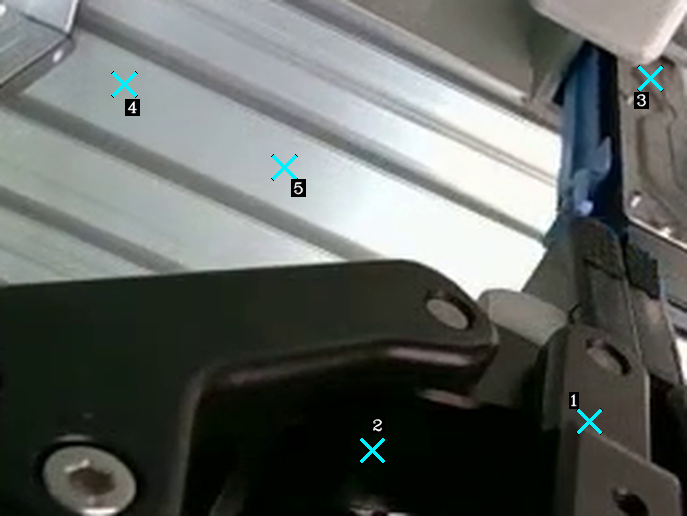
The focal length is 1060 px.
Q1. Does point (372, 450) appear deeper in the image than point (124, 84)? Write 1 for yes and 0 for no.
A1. 0

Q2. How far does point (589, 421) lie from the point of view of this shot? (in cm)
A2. ~10.9cm

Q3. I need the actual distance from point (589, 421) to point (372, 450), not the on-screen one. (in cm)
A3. ~2.3cm

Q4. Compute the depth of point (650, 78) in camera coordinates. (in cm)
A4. ~28.1cm

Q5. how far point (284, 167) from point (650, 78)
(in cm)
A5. ~15.2cm

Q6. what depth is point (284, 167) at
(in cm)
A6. ~39.1cm

